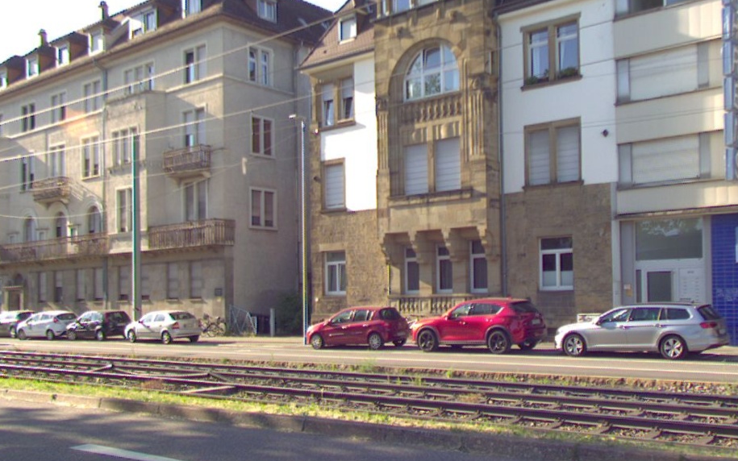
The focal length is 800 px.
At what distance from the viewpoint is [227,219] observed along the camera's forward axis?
1578 inches

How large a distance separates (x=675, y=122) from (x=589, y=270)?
212 inches

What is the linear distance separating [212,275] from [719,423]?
32036mm

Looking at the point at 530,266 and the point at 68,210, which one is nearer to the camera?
the point at 530,266

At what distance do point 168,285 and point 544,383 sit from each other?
30922 mm

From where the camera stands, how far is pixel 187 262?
41606mm

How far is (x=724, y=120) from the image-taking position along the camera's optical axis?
23482mm

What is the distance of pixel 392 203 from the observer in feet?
104

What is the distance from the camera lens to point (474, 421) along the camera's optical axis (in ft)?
37.6

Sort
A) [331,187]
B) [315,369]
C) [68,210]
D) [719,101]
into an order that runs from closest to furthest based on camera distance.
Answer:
1. [315,369]
2. [719,101]
3. [331,187]
4. [68,210]

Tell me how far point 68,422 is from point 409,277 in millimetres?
23216

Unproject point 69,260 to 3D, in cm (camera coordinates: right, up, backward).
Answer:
(-1778, -177, -4774)

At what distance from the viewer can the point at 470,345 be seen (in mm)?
24997

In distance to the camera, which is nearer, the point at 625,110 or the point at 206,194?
the point at 625,110

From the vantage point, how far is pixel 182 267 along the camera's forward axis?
137 ft

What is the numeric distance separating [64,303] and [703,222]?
125 ft

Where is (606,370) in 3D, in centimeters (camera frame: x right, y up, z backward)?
(548, -313, -1839)

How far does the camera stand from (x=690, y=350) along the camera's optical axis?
20889 mm

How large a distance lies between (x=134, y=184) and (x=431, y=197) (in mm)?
16055

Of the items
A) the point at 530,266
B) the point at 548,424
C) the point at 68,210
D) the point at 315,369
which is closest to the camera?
the point at 548,424

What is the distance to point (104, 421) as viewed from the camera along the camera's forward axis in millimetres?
10391

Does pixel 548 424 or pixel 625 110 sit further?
pixel 625 110

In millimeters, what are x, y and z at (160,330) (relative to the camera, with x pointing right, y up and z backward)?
(-9260, -4329, -35490)
